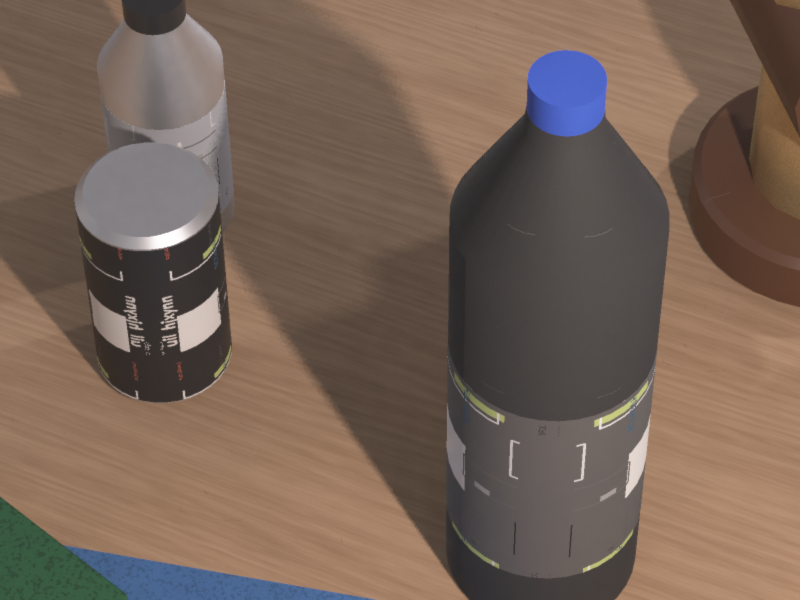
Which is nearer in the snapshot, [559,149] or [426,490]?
[559,149]

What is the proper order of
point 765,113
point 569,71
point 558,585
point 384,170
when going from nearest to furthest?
point 569,71 → point 558,585 → point 765,113 → point 384,170

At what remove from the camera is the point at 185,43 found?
1316 mm

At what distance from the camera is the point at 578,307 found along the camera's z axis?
1080mm

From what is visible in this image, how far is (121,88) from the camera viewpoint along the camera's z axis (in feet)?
4.337

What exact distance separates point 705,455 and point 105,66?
34.2cm

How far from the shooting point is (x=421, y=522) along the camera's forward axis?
129.5 centimetres

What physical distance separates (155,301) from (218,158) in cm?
11.9

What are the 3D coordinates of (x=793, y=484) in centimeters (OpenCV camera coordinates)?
(18.6, 8.7, 130.7)

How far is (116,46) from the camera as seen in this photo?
4.337ft

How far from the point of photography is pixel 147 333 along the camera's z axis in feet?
4.245

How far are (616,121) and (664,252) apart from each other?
0.368 m

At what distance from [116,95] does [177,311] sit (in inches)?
4.53

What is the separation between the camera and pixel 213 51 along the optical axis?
133.4 cm

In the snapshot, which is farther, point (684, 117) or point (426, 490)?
point (684, 117)

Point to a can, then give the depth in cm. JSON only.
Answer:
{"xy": [155, 271], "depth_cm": 126.0}

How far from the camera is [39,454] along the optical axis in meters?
1.322

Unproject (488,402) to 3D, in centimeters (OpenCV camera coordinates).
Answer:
(3.7, 4.2, 114.2)
